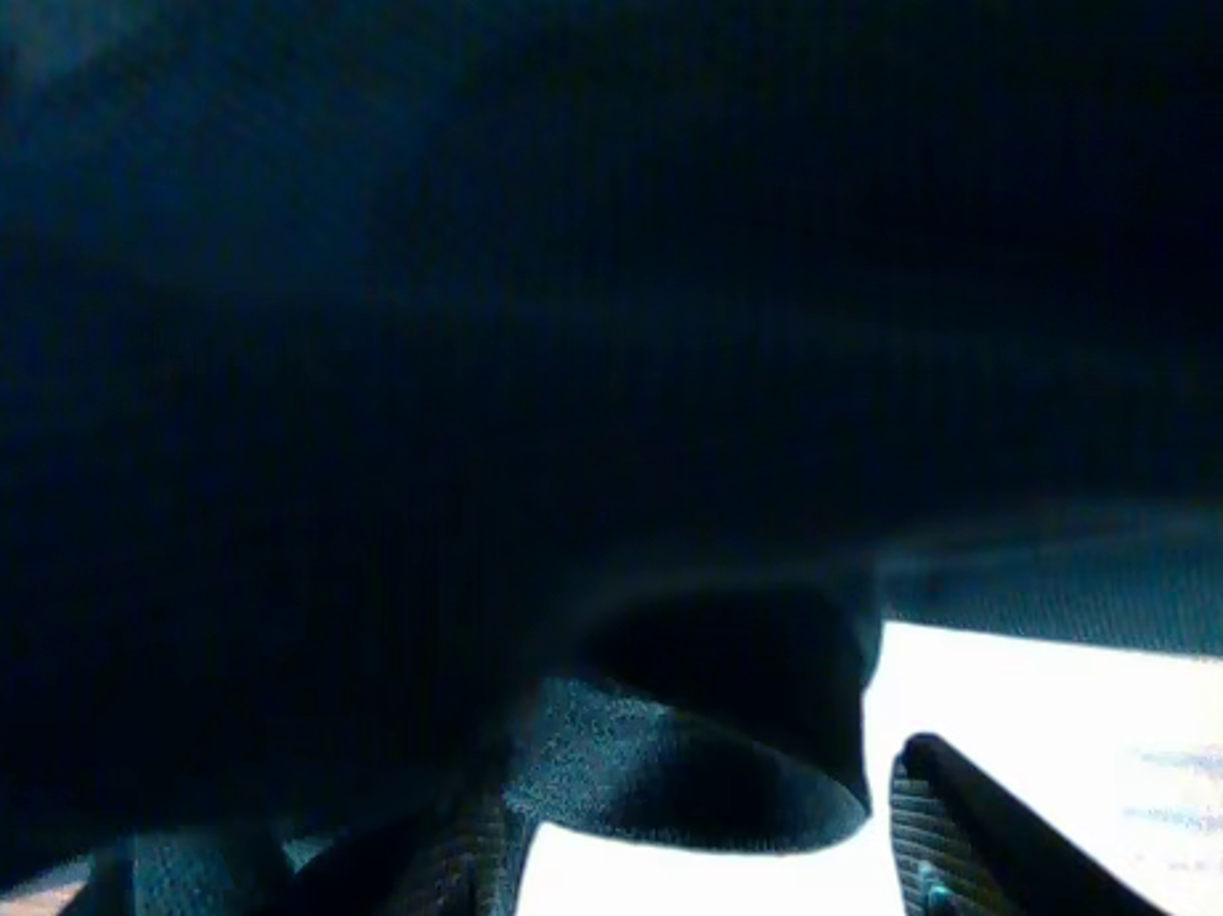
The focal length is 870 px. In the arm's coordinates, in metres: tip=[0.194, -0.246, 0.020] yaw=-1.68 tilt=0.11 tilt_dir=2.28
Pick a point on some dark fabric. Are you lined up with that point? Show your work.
Dark fabric: pixel (428, 330)
Where the gripper would land: (704, 620)
Gap right in the picture ≈ -0.037 m
Gap up in the picture ≈ 0.037 m
Picture right, in the arm's axes = (cos(yaw), sin(yaw)) = (cos(-1.68), sin(-1.68)) = (-0.109, -0.994)
Picture up, in the arm's axes = (-sin(yaw), cos(yaw)) = (0.994, -0.109)
Move = gap right * picture right + gap up * picture up = -0.037 * (-0.109, -0.994) + 0.037 * (0.994, -0.109) = (0.041, 0.033) m
New position = tip + move = (0.194, -0.246) + (0.041, 0.033) = (0.235, -0.213) m
Distance to move = sqrt(0.041^2 + 0.033^2) = 0.053 m
Lined up (within 0.02 m)? 0.053 >= 0.02, so no
